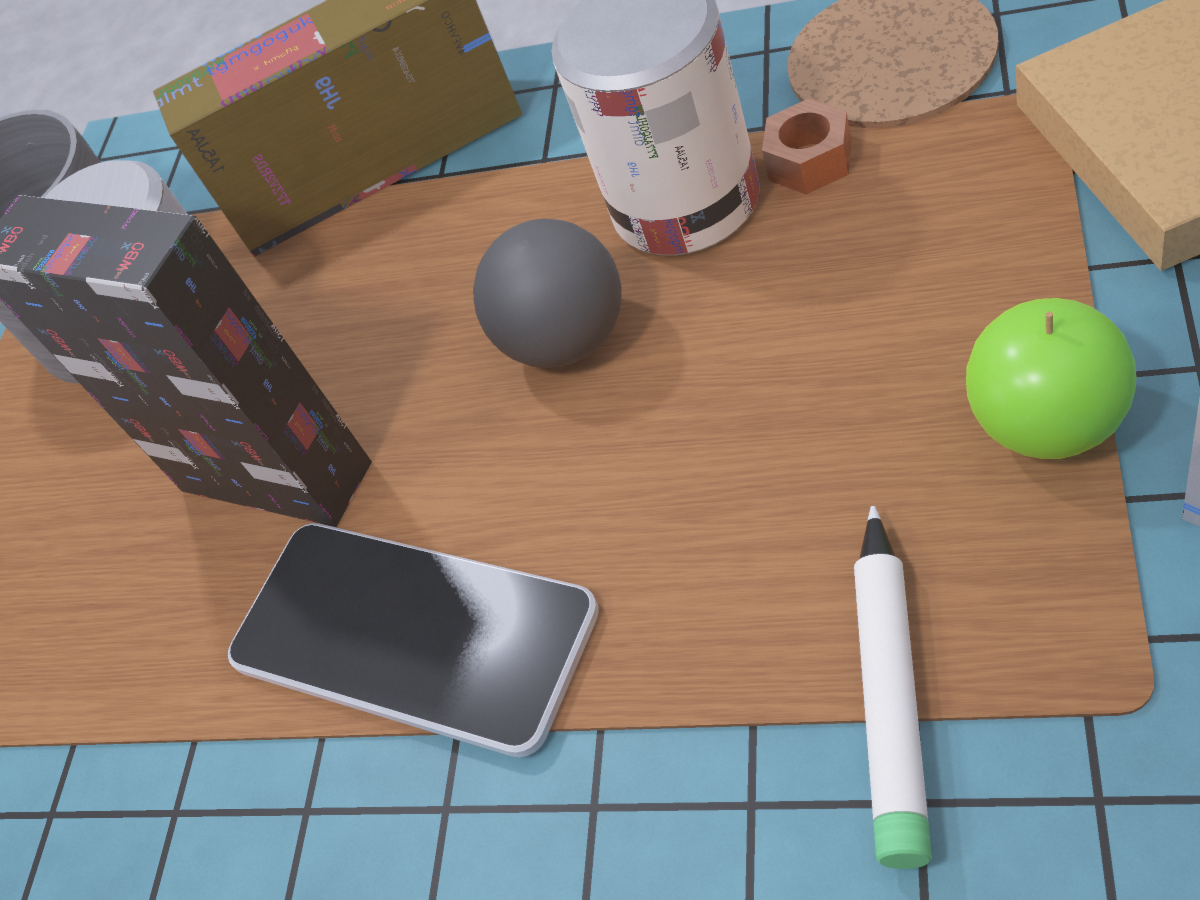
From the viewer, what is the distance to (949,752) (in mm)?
473

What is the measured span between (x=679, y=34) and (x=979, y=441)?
0.21 meters

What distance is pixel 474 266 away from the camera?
2.218 feet

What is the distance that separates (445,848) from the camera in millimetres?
504

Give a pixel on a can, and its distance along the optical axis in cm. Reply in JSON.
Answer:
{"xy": [659, 120], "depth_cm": 57.1}

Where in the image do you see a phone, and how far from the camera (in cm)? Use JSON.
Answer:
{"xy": [417, 637], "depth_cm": 54.8}

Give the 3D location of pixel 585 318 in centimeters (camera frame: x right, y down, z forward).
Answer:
(-0.6, -5.7, 57.9)

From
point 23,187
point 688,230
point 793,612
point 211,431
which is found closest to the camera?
point 793,612

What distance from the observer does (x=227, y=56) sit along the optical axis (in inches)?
26.80

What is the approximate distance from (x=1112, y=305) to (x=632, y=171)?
213 millimetres

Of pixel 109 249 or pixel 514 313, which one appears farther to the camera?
pixel 514 313

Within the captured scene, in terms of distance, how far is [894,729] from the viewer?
0.46 metres

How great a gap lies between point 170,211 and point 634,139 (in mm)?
205

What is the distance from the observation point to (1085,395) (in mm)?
484

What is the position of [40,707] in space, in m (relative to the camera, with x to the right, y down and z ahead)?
(-0.246, 0.113, 0.590)

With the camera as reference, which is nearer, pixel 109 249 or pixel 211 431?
pixel 109 249

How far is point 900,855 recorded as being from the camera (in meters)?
0.44

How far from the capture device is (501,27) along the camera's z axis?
6.572 ft

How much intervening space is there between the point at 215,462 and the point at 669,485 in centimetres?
20.0
